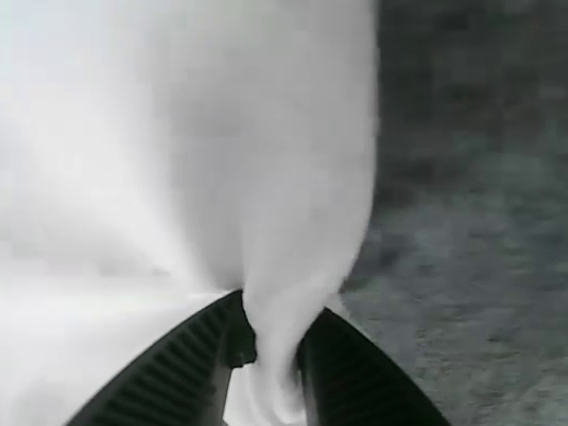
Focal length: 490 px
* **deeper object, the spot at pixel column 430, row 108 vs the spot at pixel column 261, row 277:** The spot at pixel column 261, row 277
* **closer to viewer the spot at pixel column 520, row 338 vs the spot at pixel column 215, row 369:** The spot at pixel column 215, row 369
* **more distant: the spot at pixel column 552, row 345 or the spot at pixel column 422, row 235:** The spot at pixel column 552, row 345
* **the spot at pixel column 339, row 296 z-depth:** 14.2 centimeters
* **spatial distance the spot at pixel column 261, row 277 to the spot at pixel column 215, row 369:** 3.2 centimeters
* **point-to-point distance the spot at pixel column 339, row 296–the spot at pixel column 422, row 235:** 3.2 centimeters
